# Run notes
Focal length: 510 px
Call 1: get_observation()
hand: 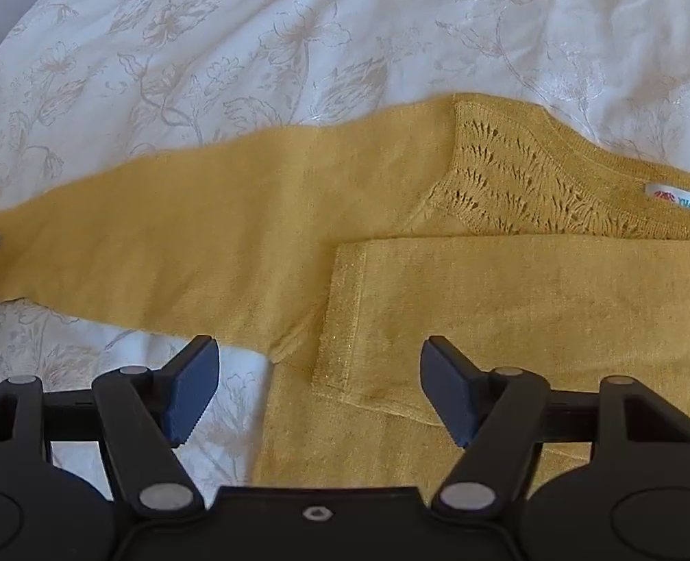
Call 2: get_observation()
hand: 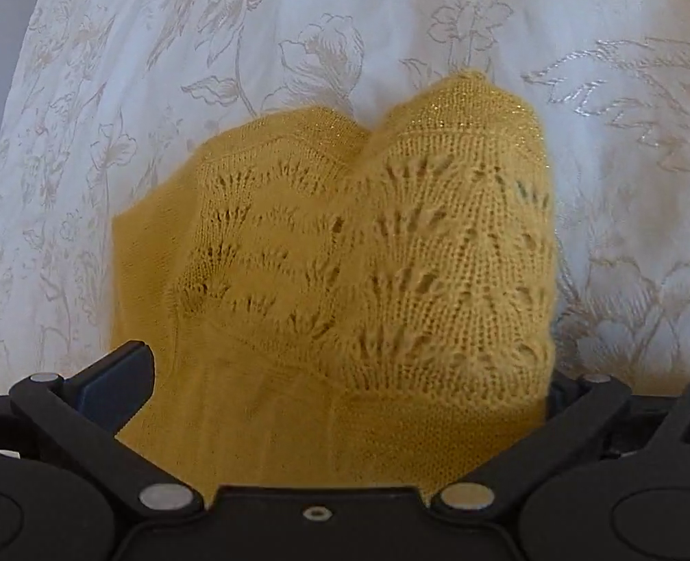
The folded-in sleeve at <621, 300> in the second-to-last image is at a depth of 202mm.
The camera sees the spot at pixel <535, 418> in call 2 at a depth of 90mm.
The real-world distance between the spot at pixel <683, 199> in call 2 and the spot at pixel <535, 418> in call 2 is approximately 56mm.
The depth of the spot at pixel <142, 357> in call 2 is 122mm.
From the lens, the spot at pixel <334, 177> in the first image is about 278mm away.
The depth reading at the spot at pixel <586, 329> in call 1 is 205mm.
